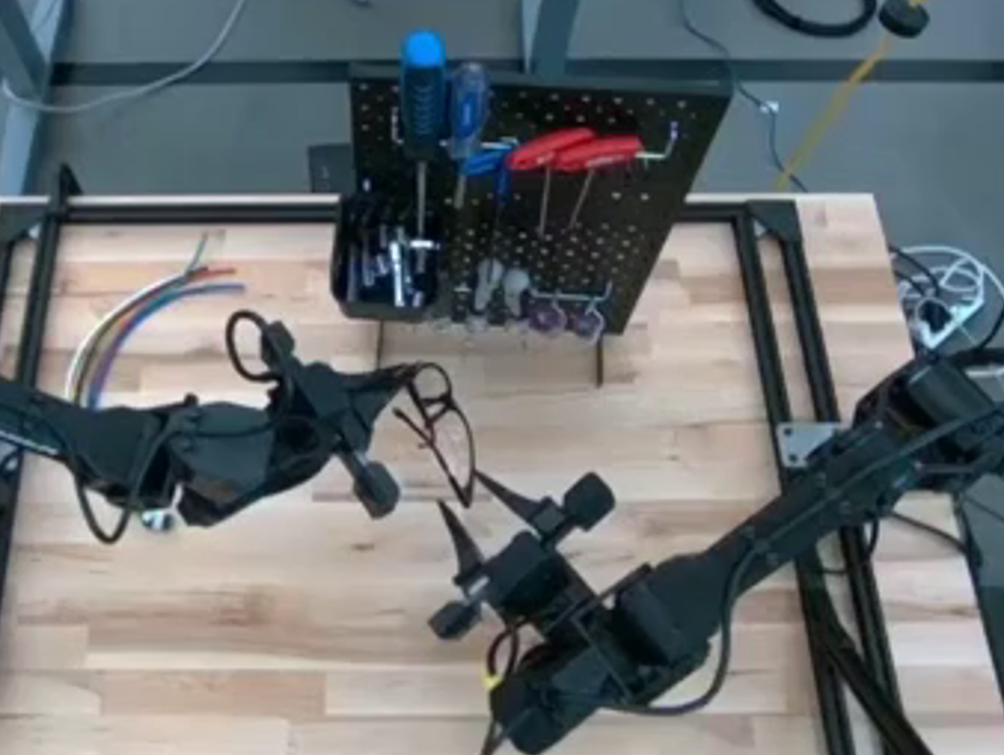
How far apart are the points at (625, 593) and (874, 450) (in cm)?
19.6
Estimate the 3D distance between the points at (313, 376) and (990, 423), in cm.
47.4
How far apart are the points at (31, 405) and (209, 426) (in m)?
0.14
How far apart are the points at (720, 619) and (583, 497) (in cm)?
14.1
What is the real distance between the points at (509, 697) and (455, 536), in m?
0.15
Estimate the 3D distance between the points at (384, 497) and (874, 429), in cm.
34.9
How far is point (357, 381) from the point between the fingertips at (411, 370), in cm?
5.3
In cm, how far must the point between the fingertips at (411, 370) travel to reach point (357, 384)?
5.4
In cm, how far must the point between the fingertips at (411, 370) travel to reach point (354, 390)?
5.6
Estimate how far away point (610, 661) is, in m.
0.69
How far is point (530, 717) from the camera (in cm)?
67.3
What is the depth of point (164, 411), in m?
0.75
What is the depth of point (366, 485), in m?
0.74
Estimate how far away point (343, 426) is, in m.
0.77
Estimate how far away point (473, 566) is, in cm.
77.4
